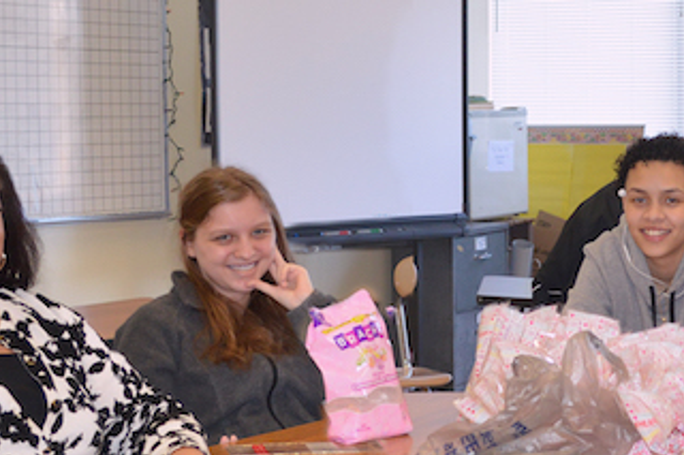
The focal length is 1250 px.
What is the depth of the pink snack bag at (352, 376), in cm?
208.8
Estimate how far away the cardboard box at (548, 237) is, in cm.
560.5
